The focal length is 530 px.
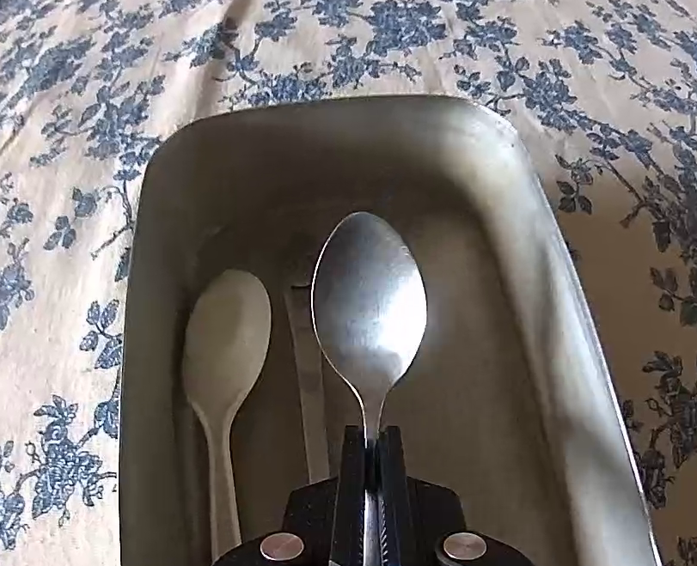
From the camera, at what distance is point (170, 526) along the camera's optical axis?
127 millimetres

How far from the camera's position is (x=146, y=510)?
115 millimetres

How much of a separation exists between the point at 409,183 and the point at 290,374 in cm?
8.6

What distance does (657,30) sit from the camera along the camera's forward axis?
31.5cm

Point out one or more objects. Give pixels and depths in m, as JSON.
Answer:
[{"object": "metal utensil handle", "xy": [308, 380], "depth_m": 0.176}, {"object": "white spoon", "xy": [226, 337], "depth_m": 0.170}, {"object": "metal spoon", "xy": [368, 303], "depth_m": 0.137}, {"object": "grey tray", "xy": [338, 110], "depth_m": 0.175}]

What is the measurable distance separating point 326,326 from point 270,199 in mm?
80

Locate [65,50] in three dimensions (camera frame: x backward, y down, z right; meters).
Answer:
(-0.301, -0.162, -0.195)

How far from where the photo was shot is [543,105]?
0.256 m

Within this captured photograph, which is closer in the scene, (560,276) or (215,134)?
(560,276)

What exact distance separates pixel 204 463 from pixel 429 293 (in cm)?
9.9

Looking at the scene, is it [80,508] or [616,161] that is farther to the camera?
[616,161]

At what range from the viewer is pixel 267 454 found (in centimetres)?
16.0

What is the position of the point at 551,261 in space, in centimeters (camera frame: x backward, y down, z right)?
(-14.7, -0.7, 5.9)

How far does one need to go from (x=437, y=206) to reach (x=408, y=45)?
130 mm

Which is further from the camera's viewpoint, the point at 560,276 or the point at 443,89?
the point at 443,89

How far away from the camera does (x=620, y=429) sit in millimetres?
111

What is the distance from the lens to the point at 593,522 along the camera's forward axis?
0.419ft

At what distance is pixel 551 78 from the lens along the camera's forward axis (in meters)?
0.271
